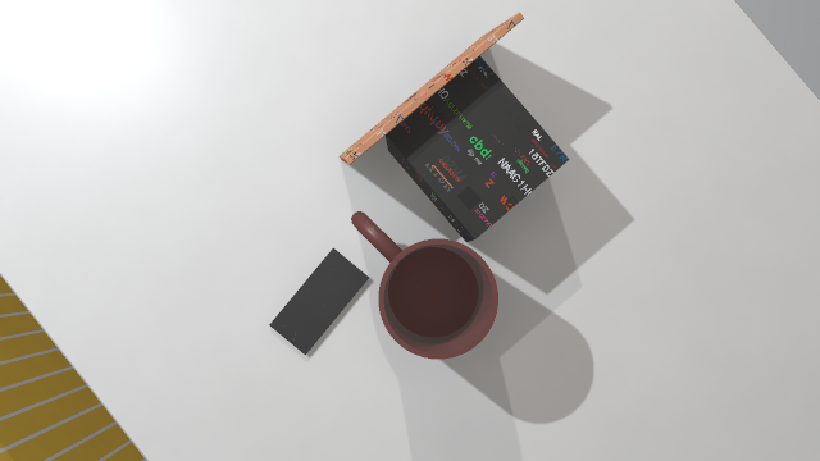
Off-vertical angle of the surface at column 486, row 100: 90°
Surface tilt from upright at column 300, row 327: 90°
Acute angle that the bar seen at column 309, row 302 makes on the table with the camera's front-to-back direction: 39°
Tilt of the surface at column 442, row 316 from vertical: 90°
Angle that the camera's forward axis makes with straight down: 3°
